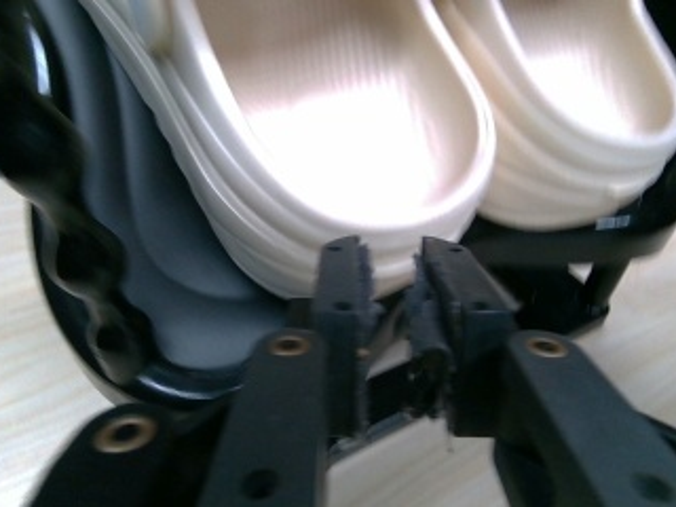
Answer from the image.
The spot at (347, 127) is how far from the camera? Give it in inches. Number only. 5.9
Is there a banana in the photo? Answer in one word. No
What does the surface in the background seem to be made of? Light wood
What is the depth value of the spot at pixel (579, 212)? Give it in inches. Number only. 6.7
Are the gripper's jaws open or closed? Slightly open
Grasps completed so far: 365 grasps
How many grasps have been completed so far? 365 grasps
